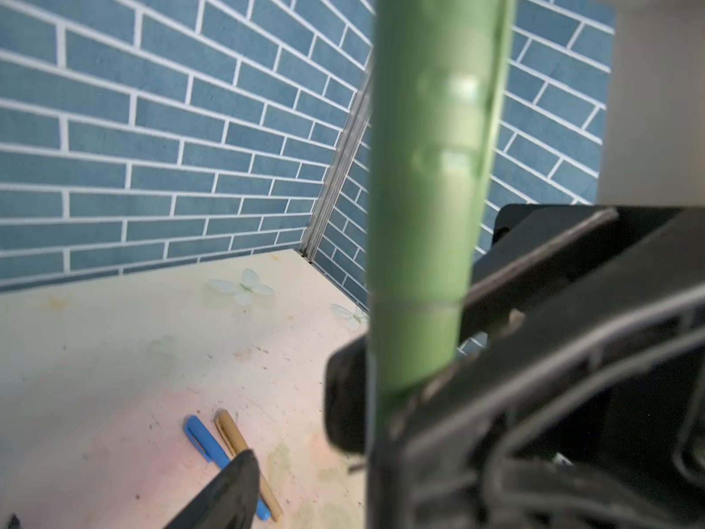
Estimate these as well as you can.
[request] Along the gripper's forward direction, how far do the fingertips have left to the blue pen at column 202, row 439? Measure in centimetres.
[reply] 15.9 centimetres
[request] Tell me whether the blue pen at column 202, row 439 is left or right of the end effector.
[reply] left
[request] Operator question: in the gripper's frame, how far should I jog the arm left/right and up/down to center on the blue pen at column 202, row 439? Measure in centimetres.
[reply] left by 20.0 centimetres / down by 20.6 centimetres
